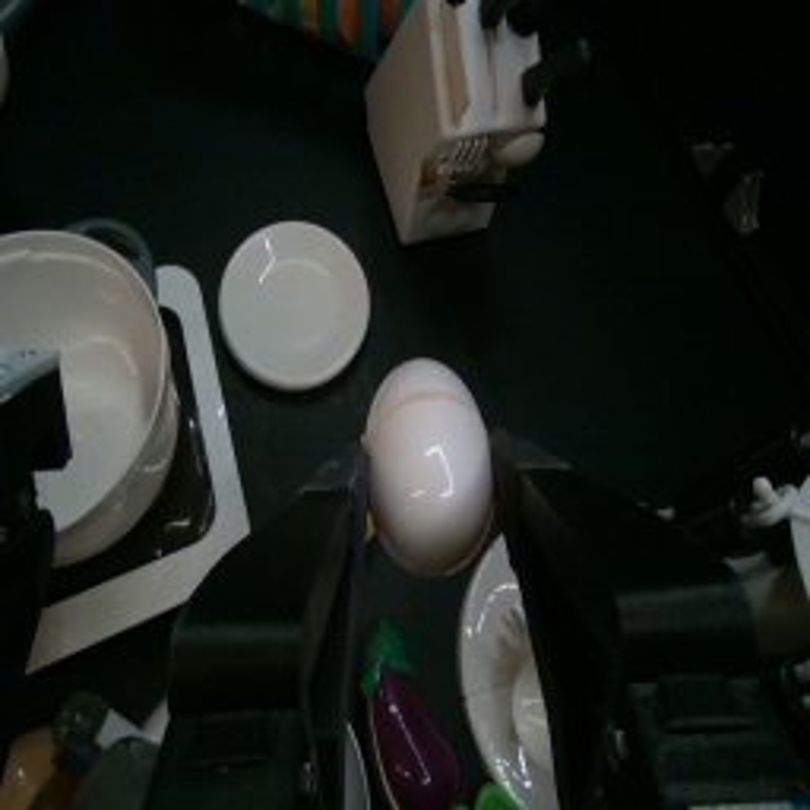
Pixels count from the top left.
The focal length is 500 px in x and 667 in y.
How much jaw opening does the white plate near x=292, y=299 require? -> About 10.2 centimetres.
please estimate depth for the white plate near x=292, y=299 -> The camera is 35.0 centimetres from the white plate near x=292, y=299.
